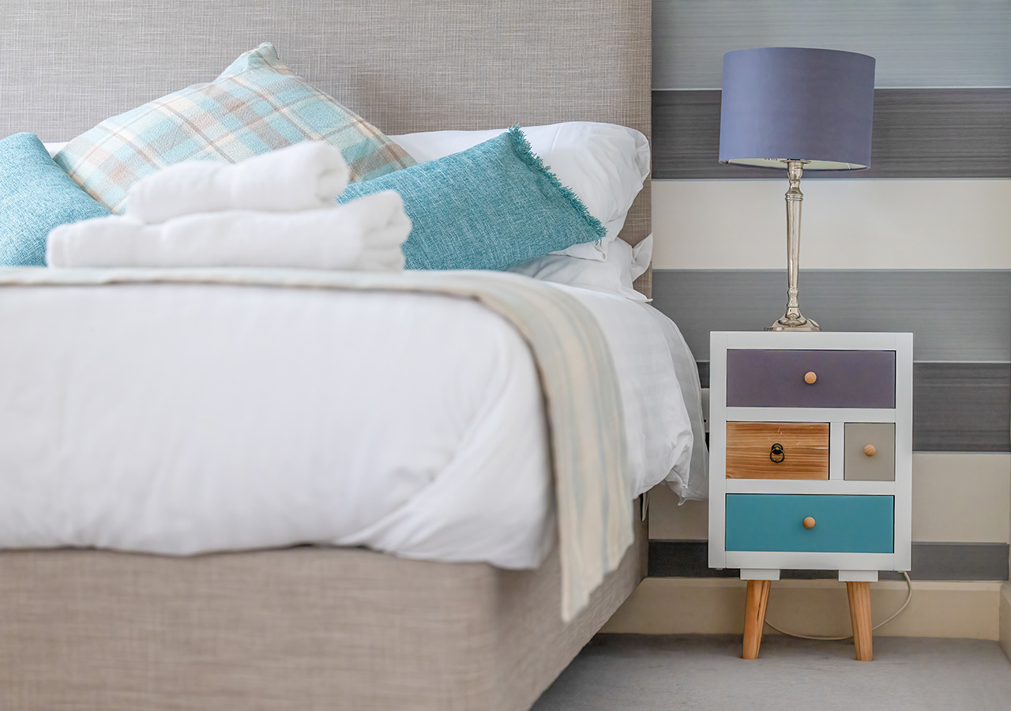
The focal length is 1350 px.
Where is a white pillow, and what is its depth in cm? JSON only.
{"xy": [569, 159], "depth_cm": 226.0}
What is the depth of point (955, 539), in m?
2.467
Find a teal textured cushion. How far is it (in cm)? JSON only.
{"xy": [486, 208], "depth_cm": 210.3}
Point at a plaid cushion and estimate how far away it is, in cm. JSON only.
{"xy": [224, 130], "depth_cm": 227.3}
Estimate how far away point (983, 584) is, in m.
2.453
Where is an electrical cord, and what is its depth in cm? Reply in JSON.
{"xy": [849, 635], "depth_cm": 244.2}
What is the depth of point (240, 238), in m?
1.577
